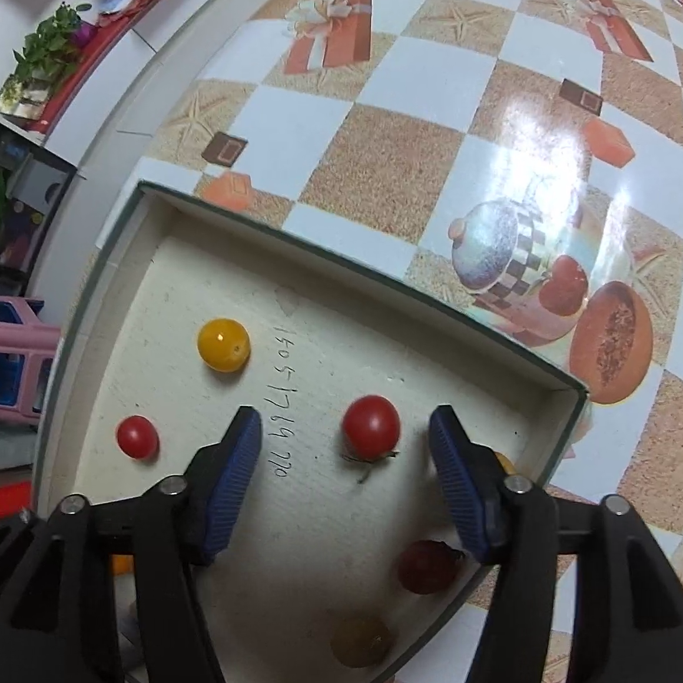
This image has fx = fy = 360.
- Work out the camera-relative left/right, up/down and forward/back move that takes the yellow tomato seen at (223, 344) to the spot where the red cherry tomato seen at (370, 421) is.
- Right 0.057 m / down 0.024 m / back 0.021 m.
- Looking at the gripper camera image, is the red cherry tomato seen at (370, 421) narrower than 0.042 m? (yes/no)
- Yes.
